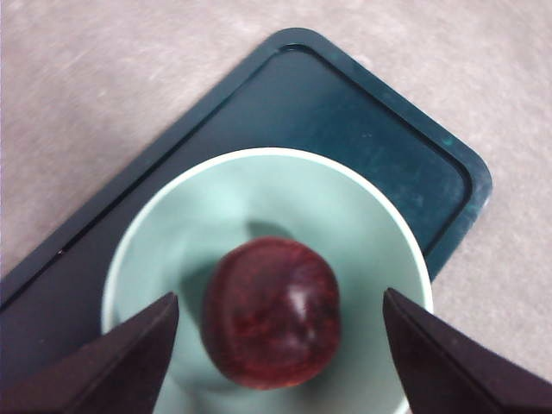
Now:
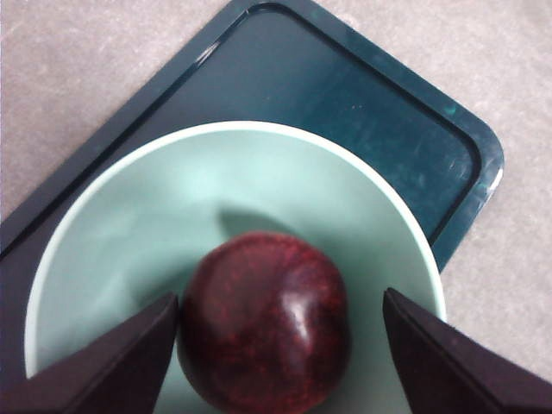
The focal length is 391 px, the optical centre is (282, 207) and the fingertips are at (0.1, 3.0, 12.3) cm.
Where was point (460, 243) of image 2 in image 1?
[451, 256]
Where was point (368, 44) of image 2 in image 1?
[379, 82]
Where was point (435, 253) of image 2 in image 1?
[429, 263]
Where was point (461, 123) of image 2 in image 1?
[455, 153]
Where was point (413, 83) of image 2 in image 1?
[416, 117]
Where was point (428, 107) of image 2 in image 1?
[428, 138]
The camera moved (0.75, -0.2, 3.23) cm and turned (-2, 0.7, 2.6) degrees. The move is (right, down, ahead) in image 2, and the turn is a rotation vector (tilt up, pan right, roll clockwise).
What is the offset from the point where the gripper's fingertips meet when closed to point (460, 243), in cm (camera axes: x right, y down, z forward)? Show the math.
Same point in image 1: (451, 256)
Lens distortion: small
Corrected for the turn = (451, 256) rotated by (2, -0.7, -2.6) degrees = (447, 234)
Disparity in x = 447 - 460 = -13 px
Pixels from centre = 447 - 282 = 165 px
Depth = (focal length * move right - pixels from centre * move ahead) / disparity = (391 * 0.75 - 165 * 3.23) / (-13) = (293.25 - 532.95) / (-13) = -239.7 / (-13) = 18.4 cm
Right of the camera = (x - centre x) * depth / focal length = (460 - 282) * 18.4 / 391 = 8.4 cm
Down from the camera = (y - centre y) * depth / focal length = (243 - 207) * 18.4 / 391 = 1.7 cm
Offset = (right, down, depth) - fingertips = (8.4, 1.7, 18.4) - (0.1, 3.0, 12.3) = (8.3, -1.3, 6.1) cm
Would the fingertips close on that exact spot? no
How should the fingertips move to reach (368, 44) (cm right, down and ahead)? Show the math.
Same point in image 1: (379, 82)
Lens distortion: small
Corrected for the turn = (379, 82) rotated by (2, -0.7, -2.6) degrees = (369, 63)
Disparity in y = 63 - 44 = 19 px
Pixels from centre = 63 - 207 = -144 px
Depth = (focal length * move down - pixels from centre * move ahead) / disparity = (391 * (-0.2) - (-144) * 3.23) / 19 = (-78.2 - (-465.12)) / 19 = 386.92 / 19 = 20.4 cm
Right of the camera = (x - centre x) * depth / focal length = (368 - 282) * 20.4 / 391 = 4.5 cm
Down from the camera = (y - centre y) * depth / focal length = (44 - 207) * 20.4 / 391 = -8.5 cm
Offset = (right, down, depth) - fingertips = (4.5, -8.5, 20.4) - (0.1, 3.0, 12.3) = (4.4, -11.5, 8.1) cm
Would the fingertips close on that exact spot? no
